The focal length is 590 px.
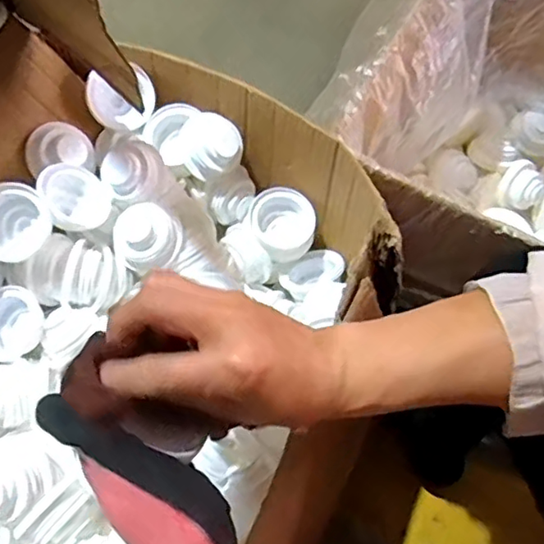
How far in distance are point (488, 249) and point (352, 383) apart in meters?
0.320

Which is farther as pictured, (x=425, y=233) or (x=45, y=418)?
(x=425, y=233)

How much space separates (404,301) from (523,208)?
336 mm

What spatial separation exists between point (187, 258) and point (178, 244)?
17mm

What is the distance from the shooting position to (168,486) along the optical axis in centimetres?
28.7

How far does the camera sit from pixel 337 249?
0.664 metres

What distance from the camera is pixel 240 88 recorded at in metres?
0.619

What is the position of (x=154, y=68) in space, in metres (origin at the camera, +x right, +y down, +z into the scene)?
(-0.128, -0.220, 0.651)

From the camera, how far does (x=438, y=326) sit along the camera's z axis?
342 mm

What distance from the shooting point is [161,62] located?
64.4 cm

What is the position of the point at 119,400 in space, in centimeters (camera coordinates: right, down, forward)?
(-7.6, 6.3, 28.8)

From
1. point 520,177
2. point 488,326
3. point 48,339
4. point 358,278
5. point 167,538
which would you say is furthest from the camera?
point 520,177

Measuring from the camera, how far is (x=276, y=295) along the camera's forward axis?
679mm

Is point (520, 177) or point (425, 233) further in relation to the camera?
point (520, 177)

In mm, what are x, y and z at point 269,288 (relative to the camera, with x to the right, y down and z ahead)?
(-3, 20, 701)

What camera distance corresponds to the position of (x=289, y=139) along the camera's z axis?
62.2 cm

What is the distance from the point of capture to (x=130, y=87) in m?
0.544

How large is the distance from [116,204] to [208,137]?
0.397 feet

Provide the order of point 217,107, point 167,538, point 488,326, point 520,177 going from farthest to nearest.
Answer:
1. point 520,177
2. point 217,107
3. point 488,326
4. point 167,538

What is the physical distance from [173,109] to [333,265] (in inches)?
9.85

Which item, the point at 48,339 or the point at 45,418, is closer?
the point at 45,418

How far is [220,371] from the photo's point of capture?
276 millimetres

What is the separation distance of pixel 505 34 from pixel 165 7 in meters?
0.798
